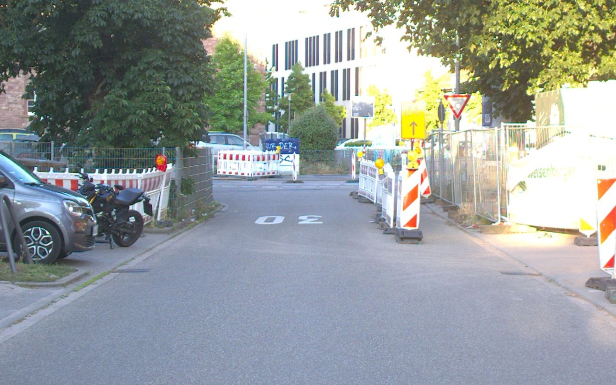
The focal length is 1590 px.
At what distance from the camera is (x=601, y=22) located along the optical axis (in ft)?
98.7

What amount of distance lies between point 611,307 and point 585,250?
9261mm

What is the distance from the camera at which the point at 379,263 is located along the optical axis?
21698 millimetres

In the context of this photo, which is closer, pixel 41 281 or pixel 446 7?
pixel 41 281

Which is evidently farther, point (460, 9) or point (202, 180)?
point (460, 9)

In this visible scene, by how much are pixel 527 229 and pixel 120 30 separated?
9.23m

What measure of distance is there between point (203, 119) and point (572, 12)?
7.72 meters

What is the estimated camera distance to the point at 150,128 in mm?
32228

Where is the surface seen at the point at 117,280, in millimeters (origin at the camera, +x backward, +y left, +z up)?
(-19376, 2316, -1063)

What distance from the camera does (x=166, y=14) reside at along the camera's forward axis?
32.5 meters

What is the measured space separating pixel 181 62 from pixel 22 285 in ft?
52.8

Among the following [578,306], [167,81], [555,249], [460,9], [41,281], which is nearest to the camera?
[578,306]

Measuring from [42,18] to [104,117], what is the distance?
2.62m

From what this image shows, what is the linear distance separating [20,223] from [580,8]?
14.0 m

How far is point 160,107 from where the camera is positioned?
32.2 m

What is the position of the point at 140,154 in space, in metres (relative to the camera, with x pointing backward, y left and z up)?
(-32.90, 3.45, 0.78)

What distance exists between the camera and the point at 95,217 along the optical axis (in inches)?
823

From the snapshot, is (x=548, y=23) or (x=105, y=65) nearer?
(x=548, y=23)

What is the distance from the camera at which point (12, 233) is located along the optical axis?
800 inches

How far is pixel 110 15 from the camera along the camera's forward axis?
105 feet

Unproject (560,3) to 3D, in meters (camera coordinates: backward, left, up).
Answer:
(-31.22, -4.97, 3.71)

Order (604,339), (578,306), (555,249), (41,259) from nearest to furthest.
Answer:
(604,339)
(578,306)
(41,259)
(555,249)

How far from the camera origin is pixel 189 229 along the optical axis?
30477 mm
